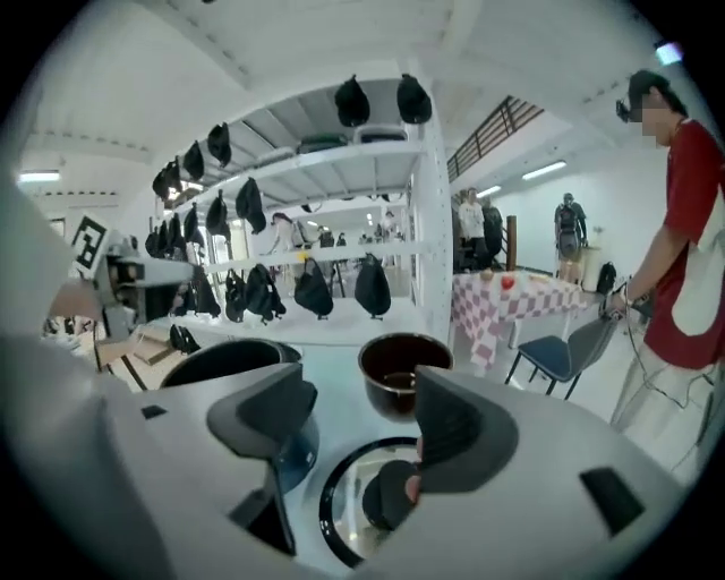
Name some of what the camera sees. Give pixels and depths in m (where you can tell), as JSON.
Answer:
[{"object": "lid", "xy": [340, 493]}, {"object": "cooker", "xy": [221, 363], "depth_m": 0.279}, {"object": "inner pot", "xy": [404, 374], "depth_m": 0.458}]

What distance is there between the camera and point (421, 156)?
66.2cm

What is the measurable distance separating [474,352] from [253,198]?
133.1cm

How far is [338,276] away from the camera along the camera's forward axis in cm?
174.8

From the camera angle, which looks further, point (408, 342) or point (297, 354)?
point (408, 342)

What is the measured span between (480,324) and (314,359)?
905mm

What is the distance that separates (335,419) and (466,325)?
106.3cm

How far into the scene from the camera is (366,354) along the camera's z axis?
415 mm

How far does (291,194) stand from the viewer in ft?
3.488

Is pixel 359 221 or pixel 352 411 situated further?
pixel 359 221

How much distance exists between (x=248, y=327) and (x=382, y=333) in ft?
2.450

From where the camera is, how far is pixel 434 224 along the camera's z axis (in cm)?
64.9

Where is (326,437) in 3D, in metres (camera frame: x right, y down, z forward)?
(-0.070, 0.325, 0.287)

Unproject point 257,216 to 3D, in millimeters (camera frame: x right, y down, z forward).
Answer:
(-448, -297, 656)

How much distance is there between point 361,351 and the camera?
40.4cm

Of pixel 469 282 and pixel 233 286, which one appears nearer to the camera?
pixel 233 286

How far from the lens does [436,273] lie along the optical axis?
2.260ft

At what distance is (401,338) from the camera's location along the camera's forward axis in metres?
0.465
